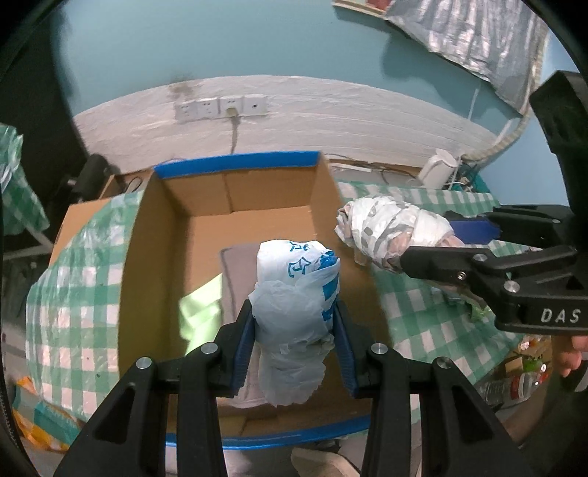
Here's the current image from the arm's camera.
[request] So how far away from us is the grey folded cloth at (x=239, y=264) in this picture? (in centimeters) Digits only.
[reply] 27.6
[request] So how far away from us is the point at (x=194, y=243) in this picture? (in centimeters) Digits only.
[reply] 31.7
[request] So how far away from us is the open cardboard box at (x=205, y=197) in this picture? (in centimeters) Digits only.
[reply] 31.2
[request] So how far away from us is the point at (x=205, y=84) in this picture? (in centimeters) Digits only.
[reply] 58.0
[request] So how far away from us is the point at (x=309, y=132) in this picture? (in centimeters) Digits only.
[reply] 82.7
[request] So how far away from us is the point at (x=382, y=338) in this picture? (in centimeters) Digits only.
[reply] 17.0
